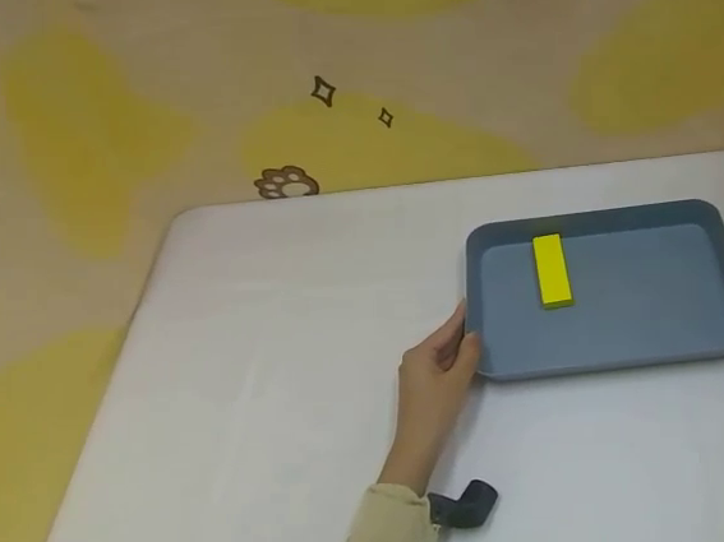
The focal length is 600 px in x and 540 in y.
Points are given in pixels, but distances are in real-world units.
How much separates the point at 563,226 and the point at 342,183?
11.24 inches

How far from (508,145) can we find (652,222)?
0.635ft

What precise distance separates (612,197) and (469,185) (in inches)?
7.33

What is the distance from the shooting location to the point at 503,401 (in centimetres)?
57.2

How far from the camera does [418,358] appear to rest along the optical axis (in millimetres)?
565

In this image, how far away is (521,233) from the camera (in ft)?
2.128

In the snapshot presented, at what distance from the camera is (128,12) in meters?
0.573

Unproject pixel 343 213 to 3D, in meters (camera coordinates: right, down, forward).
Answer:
(-0.022, -0.079, 0.775)

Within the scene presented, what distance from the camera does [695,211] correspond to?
596 millimetres

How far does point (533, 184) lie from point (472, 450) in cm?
34.9

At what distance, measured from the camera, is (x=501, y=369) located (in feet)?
1.919

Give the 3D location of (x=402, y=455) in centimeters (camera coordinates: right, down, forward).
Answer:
(3.5, 16.3, 51.6)

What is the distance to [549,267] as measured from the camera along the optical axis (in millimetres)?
617

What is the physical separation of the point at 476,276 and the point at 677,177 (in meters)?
0.266

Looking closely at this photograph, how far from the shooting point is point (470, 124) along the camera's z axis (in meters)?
0.654

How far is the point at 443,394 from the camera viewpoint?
0.541 metres

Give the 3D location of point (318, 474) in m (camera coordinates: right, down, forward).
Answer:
(-0.034, 0.206, 0.622)
